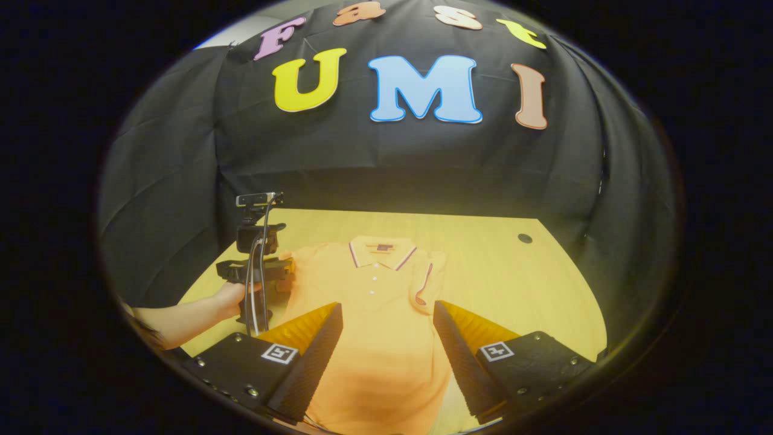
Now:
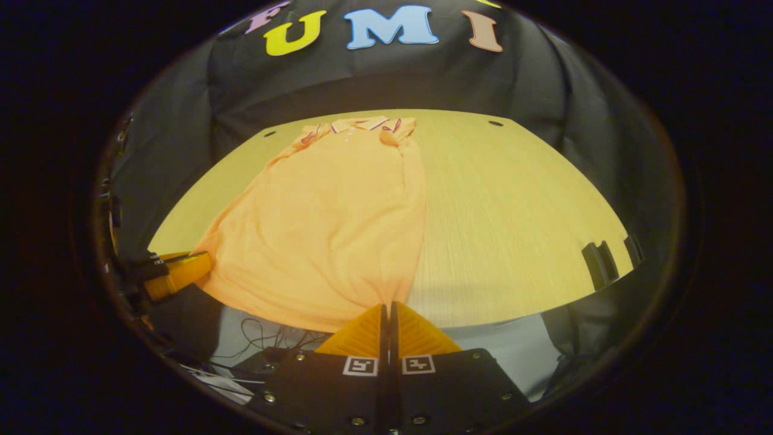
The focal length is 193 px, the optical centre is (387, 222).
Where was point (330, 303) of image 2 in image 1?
out of view
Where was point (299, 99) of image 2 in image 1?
[313, 183]
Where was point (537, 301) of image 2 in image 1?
out of view
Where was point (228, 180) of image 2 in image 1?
hidden
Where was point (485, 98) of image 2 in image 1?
[517, 197]
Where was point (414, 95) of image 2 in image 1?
[443, 197]
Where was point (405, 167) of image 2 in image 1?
[435, 357]
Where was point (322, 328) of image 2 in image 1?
out of view
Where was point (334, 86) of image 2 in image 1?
[354, 174]
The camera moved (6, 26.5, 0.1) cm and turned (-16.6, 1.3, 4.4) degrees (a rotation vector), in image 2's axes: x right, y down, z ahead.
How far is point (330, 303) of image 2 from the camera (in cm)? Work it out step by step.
Same point in image 1: out of view, so can't triangulate
Depth ~ 15.0 cm
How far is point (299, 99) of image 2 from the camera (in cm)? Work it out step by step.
Same point in image 1: (313, 183)
Lens distortion: too large to triangulate
Depth ~ 59.9 cm
